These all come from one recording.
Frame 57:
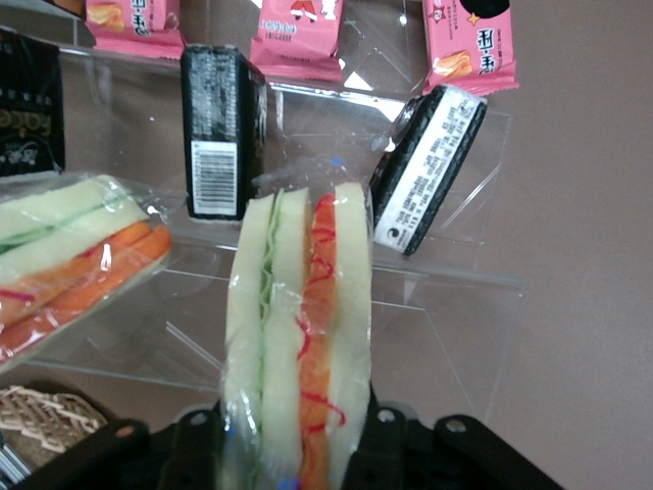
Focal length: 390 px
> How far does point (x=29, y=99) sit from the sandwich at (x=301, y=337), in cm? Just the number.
19.3
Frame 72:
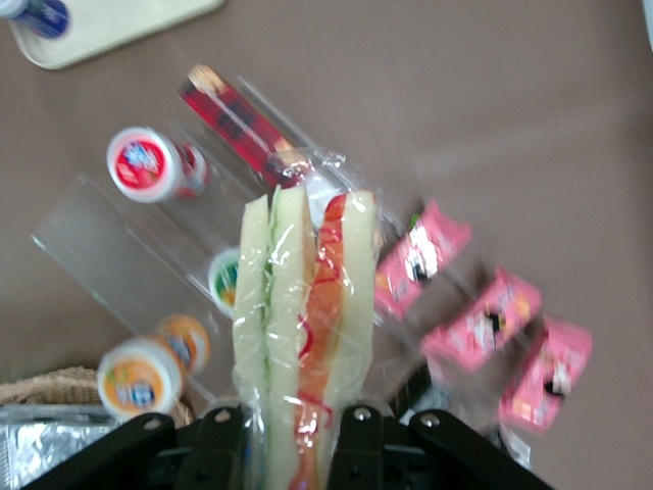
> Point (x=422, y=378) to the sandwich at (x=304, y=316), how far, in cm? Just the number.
28.1
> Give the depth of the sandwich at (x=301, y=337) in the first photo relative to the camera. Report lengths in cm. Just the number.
11.9
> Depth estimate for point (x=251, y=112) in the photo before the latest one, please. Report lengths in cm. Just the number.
17.9
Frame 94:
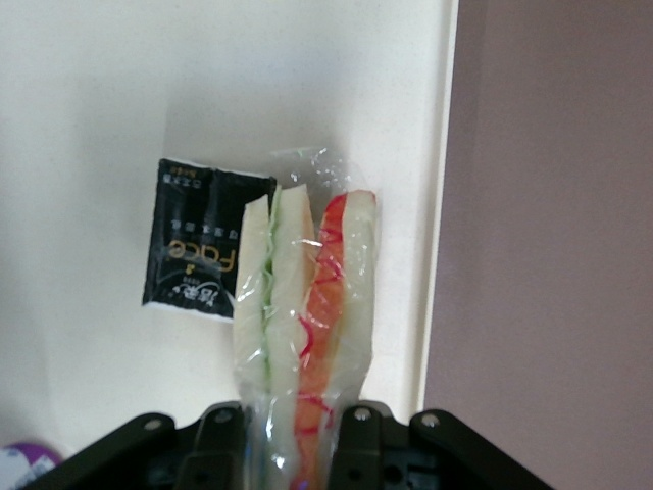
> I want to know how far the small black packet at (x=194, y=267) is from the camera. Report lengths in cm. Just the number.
18.6
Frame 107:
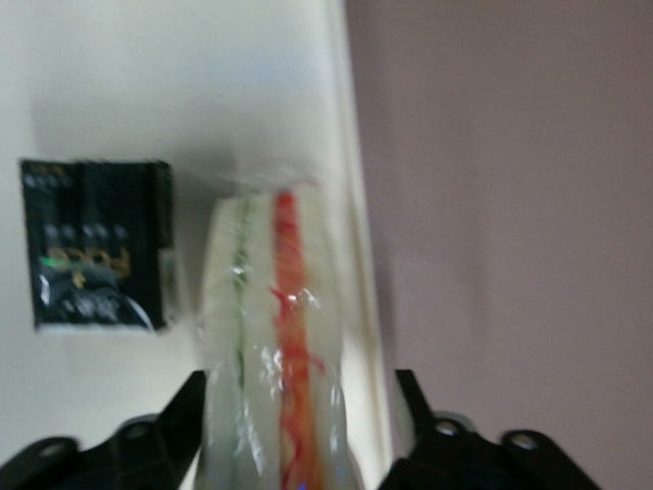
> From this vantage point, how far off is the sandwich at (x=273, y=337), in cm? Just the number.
12.7
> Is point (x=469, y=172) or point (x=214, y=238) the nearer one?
point (x=214, y=238)
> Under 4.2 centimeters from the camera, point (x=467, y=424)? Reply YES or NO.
NO
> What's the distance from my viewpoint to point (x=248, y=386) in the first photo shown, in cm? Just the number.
11.4
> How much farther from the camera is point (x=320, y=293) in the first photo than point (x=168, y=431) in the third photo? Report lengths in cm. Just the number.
2.5
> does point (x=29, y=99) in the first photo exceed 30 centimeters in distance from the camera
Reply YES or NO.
NO
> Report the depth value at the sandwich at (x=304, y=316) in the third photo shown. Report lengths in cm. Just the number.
13.0
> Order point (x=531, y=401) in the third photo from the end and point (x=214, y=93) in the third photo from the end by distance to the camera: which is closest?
point (x=214, y=93) in the third photo from the end
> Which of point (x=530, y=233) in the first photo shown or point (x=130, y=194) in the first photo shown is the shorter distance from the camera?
point (x=130, y=194) in the first photo shown
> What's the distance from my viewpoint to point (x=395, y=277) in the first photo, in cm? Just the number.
33.0
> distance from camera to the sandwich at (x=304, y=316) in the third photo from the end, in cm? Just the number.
12.9
